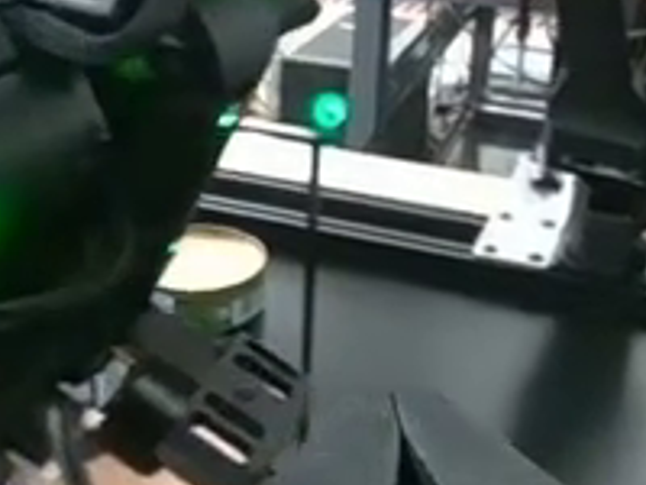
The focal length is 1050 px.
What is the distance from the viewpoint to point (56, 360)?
0.917 ft

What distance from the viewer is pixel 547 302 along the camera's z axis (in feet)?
2.22

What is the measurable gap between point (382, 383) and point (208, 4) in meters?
0.37

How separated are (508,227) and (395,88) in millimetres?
1308

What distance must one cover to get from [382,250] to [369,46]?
1.16 m

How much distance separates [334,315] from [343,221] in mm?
120

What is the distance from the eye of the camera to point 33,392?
0.28 m

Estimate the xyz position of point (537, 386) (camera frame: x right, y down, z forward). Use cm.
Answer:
(12.1, 8.1, 59.4)

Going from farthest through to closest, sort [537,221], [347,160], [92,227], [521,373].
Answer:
[347,160] > [537,221] > [521,373] > [92,227]

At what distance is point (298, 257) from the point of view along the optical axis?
2.367 feet

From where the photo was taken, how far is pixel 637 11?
552 mm

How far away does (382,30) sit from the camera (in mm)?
1812

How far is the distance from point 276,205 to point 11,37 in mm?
552

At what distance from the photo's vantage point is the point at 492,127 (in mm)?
2639

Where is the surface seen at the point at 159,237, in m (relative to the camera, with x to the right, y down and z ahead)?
(-0.045, -0.001, 0.288)

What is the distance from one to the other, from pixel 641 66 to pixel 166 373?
36.2cm

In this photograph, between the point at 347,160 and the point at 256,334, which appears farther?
the point at 347,160

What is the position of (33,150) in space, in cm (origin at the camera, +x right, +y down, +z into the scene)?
(-6.3, -2.0, 22.9)

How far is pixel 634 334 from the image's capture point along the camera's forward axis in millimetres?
646

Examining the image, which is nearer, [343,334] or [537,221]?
[343,334]

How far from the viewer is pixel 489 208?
0.78 metres

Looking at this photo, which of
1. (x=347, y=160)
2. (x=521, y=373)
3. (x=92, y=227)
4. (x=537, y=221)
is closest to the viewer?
(x=92, y=227)
